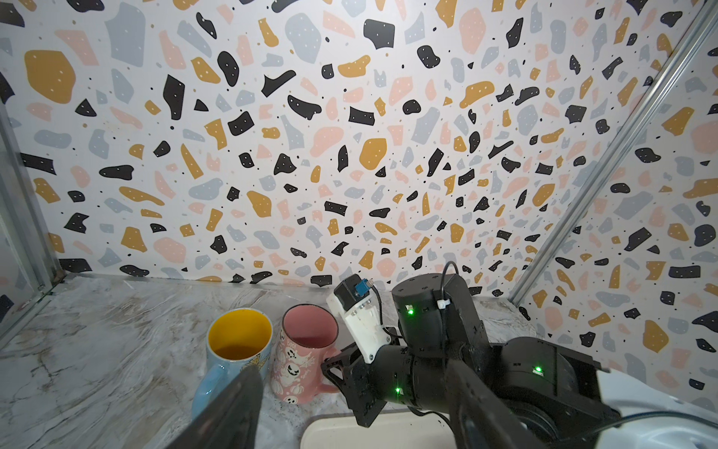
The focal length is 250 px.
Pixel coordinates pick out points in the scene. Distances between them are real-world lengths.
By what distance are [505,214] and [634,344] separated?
1.309 ft

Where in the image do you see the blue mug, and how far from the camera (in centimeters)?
(237, 341), 38.7 centimeters

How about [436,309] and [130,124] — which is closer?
[436,309]

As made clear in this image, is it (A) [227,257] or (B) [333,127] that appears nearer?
(B) [333,127]

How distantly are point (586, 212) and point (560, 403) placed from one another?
0.762 m

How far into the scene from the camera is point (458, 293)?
0.756ft

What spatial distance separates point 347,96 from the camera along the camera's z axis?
466 millimetres

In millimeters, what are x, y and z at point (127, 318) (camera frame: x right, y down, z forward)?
(-401, 135, 444)

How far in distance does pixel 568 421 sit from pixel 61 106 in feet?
2.271

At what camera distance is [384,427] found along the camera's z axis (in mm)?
406

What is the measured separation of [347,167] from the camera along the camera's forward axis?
0.532m

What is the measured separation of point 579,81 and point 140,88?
2.789 feet

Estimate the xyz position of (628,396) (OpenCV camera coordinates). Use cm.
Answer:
(19.5, 10.6, 17.8)

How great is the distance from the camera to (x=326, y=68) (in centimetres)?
43.6

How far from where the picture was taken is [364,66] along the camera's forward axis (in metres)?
0.448

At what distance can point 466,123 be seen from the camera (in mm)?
545

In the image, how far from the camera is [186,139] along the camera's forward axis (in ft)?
1.437

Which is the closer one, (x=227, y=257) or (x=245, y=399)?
(x=245, y=399)
